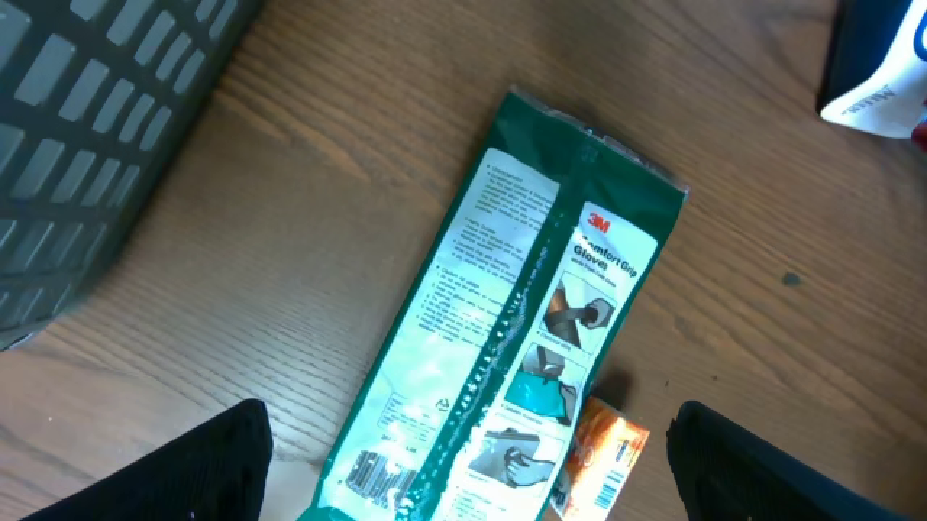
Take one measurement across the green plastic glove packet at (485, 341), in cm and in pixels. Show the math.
Real size ≈ 12.9 cm
Edges: (405, 303), (587, 391)
Size in pixels = √((587 - 405)² + (391 - 303)²) = 202 px
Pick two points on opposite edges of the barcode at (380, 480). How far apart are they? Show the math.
Real size ≈ 3.4 cm
Edges: (353, 467), (404, 492)
Size in pixels = √((404 - 353)² + (492 - 467)²) = 57 px
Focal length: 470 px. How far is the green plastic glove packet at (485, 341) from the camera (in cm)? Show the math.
Depth = focal length · real size / size in pixels = 470 · 12.9 / 202 = 30.0 cm
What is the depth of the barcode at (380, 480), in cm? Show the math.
Depth = focal length · real size / size in pixels = 470 · 3.4 / 57 = 28.0 cm
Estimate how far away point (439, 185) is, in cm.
32.5
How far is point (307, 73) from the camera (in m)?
0.315
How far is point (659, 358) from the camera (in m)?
0.343
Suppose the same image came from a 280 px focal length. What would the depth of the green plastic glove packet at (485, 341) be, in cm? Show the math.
Depth = focal length · real size / size in pixels = 280 · 12.9 / 202 = 17.9 cm
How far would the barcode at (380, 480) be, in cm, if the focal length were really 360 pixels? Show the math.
Depth = focal length · real size / size in pixels = 360 · 3.4 / 57 = 21.5 cm
